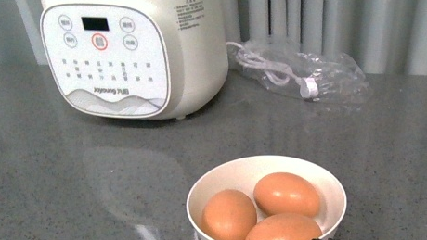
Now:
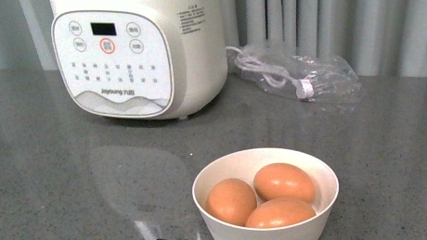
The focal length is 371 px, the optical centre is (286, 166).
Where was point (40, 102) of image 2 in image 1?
[32, 99]
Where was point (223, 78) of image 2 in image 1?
[223, 75]
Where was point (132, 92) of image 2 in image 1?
[126, 91]
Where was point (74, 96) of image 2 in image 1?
[65, 95]
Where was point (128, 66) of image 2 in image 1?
[122, 63]
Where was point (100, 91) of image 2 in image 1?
[93, 89]
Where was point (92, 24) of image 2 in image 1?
[83, 18]
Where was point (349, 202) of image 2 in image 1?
[356, 214]
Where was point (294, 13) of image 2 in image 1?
[299, 7]
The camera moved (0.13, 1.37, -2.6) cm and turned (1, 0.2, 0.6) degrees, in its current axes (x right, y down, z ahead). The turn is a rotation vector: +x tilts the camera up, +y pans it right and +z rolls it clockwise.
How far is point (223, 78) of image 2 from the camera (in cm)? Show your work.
In image 1: (223, 75)
Lens distortion: small
Without the rotation = (223, 75) rotated by (-1, -0.2, -0.6) degrees = (221, 82)
Shift in y = 82 - 78 = 4 px, too small to triangulate
Depth by eye ~ 57.3 cm
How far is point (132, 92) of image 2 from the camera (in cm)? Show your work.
In image 1: (126, 91)
Lens distortion: small
Without the rotation = (126, 91) rotated by (-1, -0.2, -0.6) degrees = (124, 99)
Shift in x = 124 - 132 = -8 px, too small to triangulate
Depth by eye ~ 46.3 cm
